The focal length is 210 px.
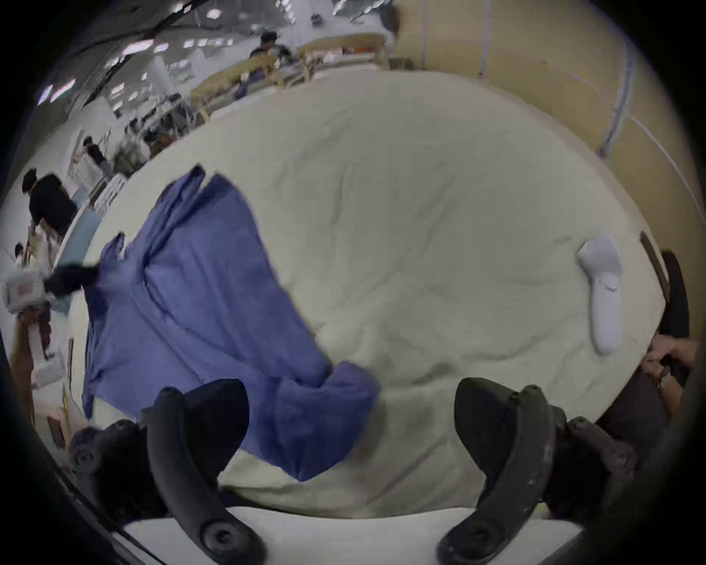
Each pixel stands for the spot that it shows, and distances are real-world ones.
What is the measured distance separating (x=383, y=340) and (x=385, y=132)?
0.27 meters

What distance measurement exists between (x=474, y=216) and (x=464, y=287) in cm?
7.5

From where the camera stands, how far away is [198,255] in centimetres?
20.3

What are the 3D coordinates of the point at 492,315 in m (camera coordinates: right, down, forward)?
(0.100, 0.023, 0.128)

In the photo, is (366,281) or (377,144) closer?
(366,281)

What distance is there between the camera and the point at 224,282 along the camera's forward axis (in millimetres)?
179

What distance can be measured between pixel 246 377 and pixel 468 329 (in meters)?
0.16

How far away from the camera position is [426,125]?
24.5 centimetres

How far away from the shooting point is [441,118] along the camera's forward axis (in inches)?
10.01

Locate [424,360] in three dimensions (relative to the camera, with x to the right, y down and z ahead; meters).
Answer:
(0.046, 0.050, 0.124)

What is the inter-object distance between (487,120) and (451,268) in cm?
34.8

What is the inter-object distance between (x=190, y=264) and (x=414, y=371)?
0.850 feet

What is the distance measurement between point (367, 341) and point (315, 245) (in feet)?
0.30

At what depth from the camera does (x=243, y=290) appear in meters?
0.17

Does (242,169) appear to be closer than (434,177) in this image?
No

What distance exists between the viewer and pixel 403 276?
0.495ft

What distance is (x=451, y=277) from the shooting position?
0.473 feet

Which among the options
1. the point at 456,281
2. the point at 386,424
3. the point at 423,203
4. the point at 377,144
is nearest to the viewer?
the point at 386,424

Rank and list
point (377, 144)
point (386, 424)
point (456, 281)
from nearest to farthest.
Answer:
1. point (386, 424)
2. point (456, 281)
3. point (377, 144)

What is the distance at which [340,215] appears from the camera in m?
0.18

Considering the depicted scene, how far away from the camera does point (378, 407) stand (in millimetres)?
118

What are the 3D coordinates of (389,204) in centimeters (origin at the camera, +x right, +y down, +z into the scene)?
(3.3, -7.2, 18.2)

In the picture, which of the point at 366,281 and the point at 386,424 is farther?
the point at 366,281
